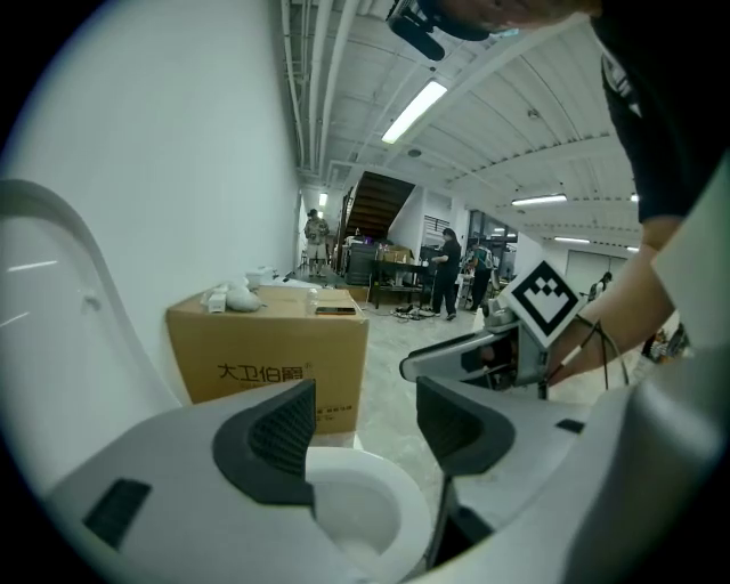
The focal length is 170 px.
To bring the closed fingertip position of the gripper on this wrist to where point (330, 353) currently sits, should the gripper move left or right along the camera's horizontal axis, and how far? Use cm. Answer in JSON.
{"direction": "left", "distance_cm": 15.6}

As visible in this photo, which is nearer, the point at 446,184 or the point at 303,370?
the point at 303,370

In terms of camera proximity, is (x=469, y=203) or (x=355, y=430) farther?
(x=469, y=203)

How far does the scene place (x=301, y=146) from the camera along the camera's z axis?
2.072 m

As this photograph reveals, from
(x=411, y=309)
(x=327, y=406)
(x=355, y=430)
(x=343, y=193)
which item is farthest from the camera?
(x=343, y=193)

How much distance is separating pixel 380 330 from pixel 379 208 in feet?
10.873

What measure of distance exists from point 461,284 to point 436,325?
1.619m

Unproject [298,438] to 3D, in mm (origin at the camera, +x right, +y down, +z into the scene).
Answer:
(-32, 67, 61)

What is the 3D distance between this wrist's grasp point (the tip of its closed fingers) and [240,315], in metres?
0.620

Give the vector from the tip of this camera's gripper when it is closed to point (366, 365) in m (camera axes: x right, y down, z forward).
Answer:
(-0.028, 0.570, 1.277)

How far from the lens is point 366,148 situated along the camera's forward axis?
8.362ft

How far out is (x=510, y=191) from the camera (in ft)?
9.335

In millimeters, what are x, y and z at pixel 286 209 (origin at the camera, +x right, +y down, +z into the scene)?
(-1402, -1417, 2598)

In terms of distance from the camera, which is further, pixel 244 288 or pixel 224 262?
pixel 224 262

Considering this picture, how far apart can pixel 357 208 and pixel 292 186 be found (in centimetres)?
177.6

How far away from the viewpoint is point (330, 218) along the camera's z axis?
490.9cm

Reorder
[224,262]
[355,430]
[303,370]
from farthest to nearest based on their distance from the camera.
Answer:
1. [224,262]
2. [355,430]
3. [303,370]

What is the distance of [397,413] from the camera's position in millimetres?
921

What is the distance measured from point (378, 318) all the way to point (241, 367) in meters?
2.132

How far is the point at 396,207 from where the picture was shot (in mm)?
4121

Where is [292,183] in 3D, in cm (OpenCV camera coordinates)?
(-140.4, -200.8, 268.7)

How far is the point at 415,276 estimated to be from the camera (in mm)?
3649

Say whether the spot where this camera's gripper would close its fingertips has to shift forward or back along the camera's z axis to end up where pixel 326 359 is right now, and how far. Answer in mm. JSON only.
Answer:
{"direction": "forward", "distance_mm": 513}

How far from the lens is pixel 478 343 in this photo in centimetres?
16.3

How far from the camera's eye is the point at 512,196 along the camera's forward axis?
3.016m

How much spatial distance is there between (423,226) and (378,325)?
2.636 meters

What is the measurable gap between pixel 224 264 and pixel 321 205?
4.452 meters
